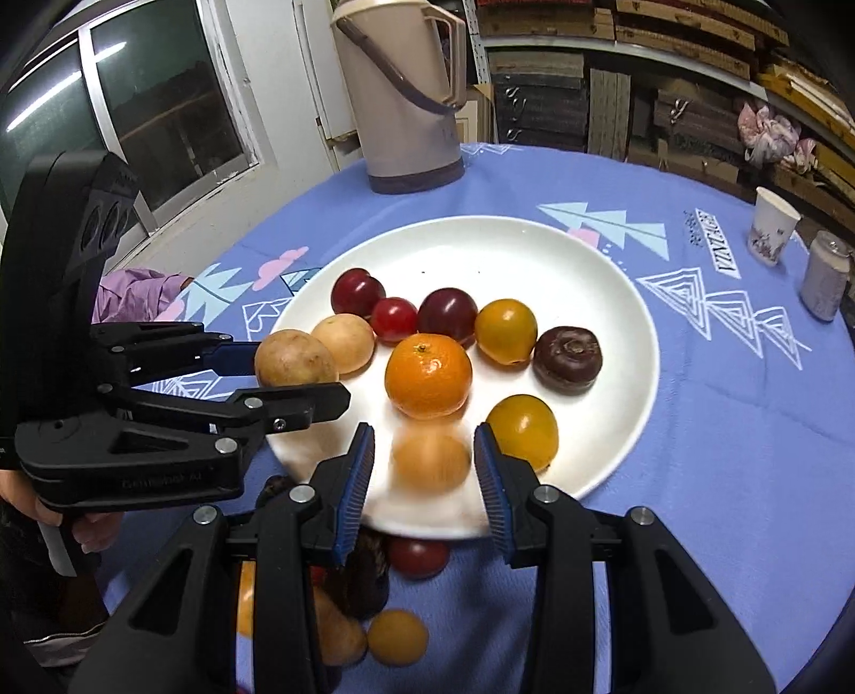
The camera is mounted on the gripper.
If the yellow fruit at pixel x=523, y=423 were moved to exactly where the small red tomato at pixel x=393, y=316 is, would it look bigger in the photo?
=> no
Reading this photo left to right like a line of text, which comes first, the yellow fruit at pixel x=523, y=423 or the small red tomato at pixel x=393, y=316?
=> the small red tomato
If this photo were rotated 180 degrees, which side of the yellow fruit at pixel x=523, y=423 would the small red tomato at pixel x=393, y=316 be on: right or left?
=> right
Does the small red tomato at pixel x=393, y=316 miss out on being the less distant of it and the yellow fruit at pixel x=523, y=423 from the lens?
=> yes
